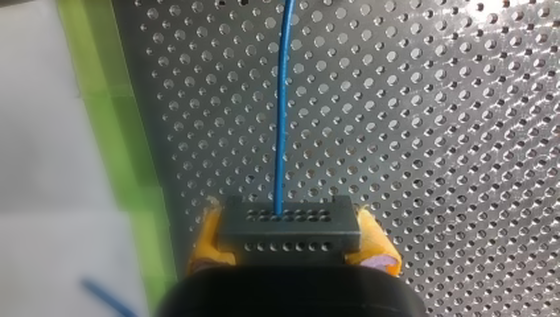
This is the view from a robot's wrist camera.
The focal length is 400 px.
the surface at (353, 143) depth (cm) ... 37
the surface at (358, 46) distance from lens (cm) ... 34
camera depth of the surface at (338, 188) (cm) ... 39
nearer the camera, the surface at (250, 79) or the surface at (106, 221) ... surface at (250, 79)
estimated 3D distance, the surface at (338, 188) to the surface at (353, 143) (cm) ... 5
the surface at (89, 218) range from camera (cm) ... 43
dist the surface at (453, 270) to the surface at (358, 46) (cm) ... 25
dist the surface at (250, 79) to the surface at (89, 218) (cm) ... 23
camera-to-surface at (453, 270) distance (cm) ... 41
